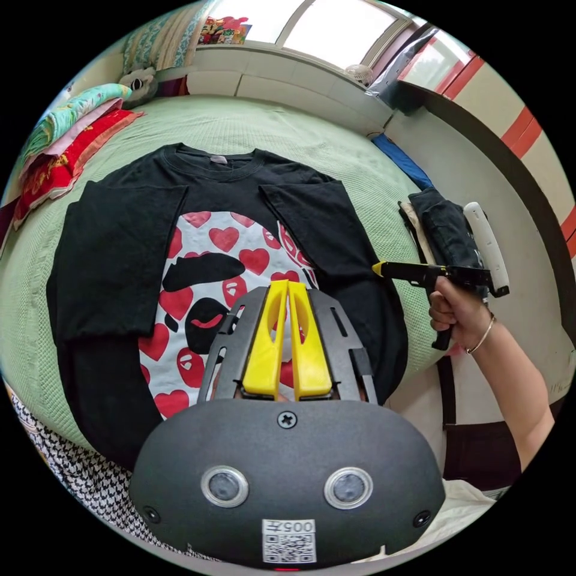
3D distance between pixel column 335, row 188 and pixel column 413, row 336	460 mm
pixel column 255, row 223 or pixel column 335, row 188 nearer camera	Pixel column 255, row 223
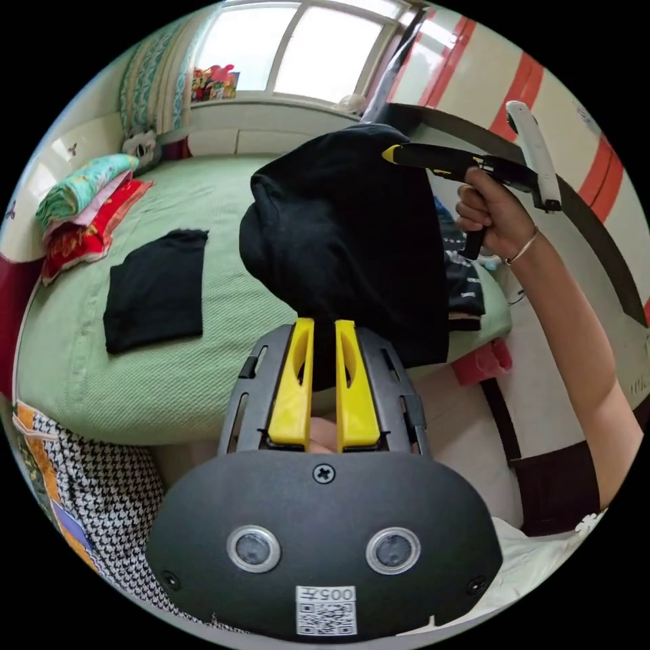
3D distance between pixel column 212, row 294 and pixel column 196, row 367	200 mm
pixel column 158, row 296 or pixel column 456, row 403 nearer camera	Pixel column 158, row 296
